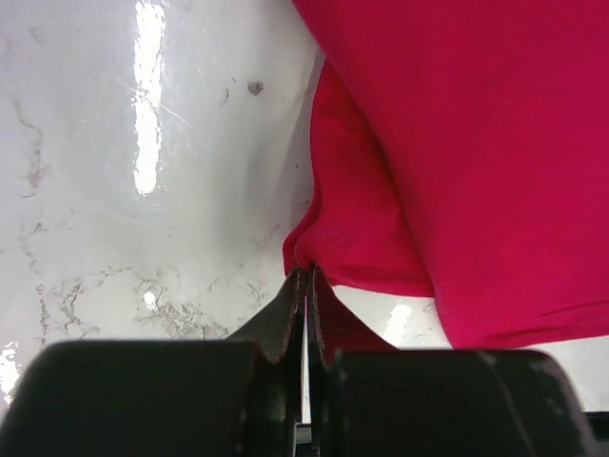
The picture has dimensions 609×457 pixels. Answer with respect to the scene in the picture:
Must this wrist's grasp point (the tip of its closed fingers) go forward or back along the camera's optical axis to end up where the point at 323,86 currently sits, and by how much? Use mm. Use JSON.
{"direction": "back", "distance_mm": 19}

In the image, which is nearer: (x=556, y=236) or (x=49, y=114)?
(x=49, y=114)

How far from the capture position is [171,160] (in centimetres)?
13.4

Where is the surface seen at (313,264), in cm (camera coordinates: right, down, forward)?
(0.1, 1.3, 14.6)

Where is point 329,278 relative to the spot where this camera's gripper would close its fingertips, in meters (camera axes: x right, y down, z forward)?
(0.011, 0.003, 0.019)

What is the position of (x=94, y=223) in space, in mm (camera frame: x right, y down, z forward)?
(-81, -3, 140)

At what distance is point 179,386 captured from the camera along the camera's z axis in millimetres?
31

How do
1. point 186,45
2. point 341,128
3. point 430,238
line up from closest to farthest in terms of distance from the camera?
point 186,45 < point 341,128 < point 430,238

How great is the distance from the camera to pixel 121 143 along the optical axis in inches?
5.04

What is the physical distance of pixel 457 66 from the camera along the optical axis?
0.437 feet

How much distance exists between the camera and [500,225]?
0.17 m

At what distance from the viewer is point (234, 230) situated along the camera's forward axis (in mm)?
152

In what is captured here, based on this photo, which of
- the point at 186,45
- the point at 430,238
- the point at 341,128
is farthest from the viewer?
the point at 430,238

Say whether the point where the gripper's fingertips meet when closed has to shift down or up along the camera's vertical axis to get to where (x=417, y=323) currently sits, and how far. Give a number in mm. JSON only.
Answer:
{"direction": "down", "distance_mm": 31}

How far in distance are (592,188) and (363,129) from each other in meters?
0.12

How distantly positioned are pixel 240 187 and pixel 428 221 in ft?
0.27

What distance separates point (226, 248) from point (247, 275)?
0.02 m

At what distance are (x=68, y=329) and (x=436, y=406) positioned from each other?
0.18 metres

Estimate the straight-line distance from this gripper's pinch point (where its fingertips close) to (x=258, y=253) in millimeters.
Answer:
24

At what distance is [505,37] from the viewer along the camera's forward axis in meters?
0.13

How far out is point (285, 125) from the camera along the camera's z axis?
13.6cm

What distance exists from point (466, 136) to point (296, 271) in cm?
8.6

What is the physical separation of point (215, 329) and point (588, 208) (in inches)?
7.41

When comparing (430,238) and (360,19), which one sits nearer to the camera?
(360,19)

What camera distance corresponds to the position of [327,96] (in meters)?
0.13

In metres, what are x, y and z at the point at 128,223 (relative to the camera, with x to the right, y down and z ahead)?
(-0.069, -0.003, 0.142)
